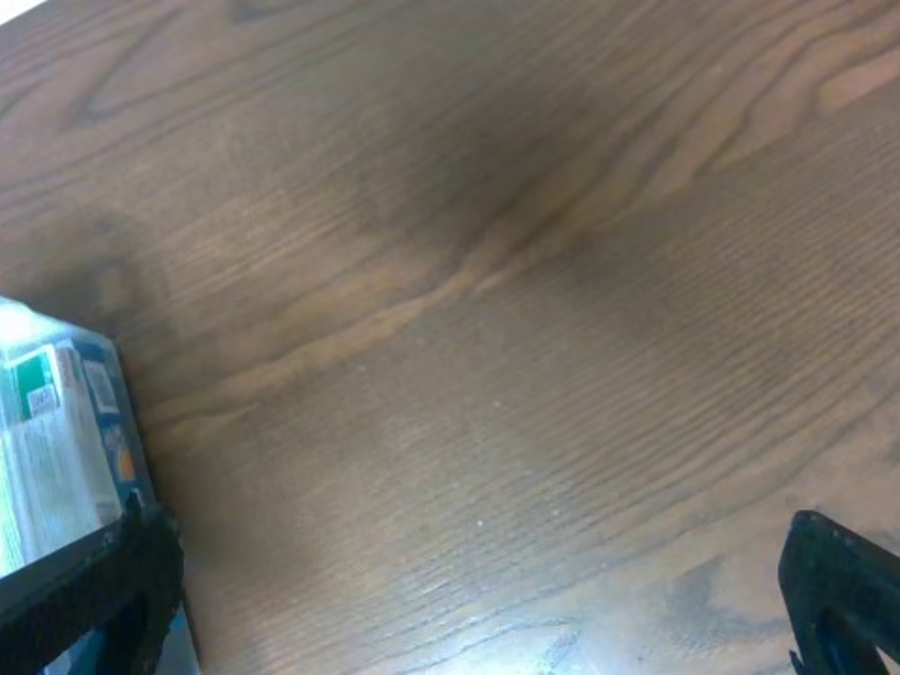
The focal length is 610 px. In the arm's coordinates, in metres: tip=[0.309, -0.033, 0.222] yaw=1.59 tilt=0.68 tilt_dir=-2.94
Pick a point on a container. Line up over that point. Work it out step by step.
Container: pixel (17, 467)
Spot straight below the gripper: (547, 506)
Error right in the picture: about -0.261 m
Error up in the picture: about 0.017 m
Picture right, in the arm's axes = (cos(yaw), sin(yaw)) = (cos(1.59), sin(1.59)) = (-0.019, 1.000)
Picture up, in the arm's axes = (-sin(yaw), cos(yaw)) = (-1.000, -0.019)
Move = error right * picture right + error up * picture up = -0.261 * (-0.019, 1.000) + 0.017 * (-1.000, -0.019) = (-0.012, -0.261) m
Goal = tip + move = (0.309, -0.033) + (-0.012, -0.261) = (0.297, -0.294) m
Length of the move = sqrt((-0.012)^2 + (-0.261)^2) = 0.261 m
Lined up to begin with (within 0.02 m)? 0.261 >= 0.02, so no
